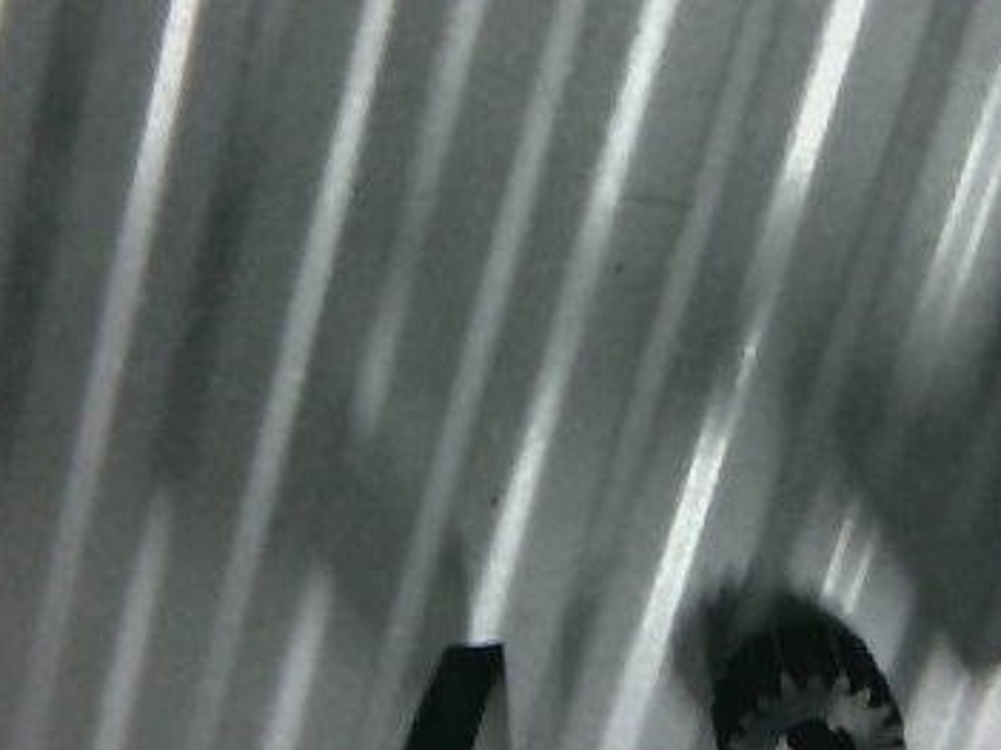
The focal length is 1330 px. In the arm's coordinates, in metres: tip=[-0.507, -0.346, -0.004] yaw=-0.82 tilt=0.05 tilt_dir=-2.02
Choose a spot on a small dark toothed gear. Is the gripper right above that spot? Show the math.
Small dark toothed gear: at (805, 714)
Going straight down, the gripper lands at: (773, 705)
Gap right in the image ≈ 0.003 m
Gap up in the image ≈ 0.004 m
Image right, in the arm's axes = (cos(yaw), sin(yaw)) = (cos(-0.82), sin(-0.82)) = (0.682, -0.731)
Image up, in the arm's axes = (-sin(yaw), cos(yaw)) = (0.731, 0.682)
Move = gap right · image right + gap up · image up = 0.003 · (0.682, -0.731) + 0.004 · (0.731, 0.682) = (0.005, 0.001) m
Goal = tip + move = (-0.507, -0.346) + (0.005, 0.001) = (-0.502, -0.345) m
Distance to move = √(0.005² + 0.001²) = 0.005 m
Lined up (within 0.02 m)? 0.005 < 0.02, so yes
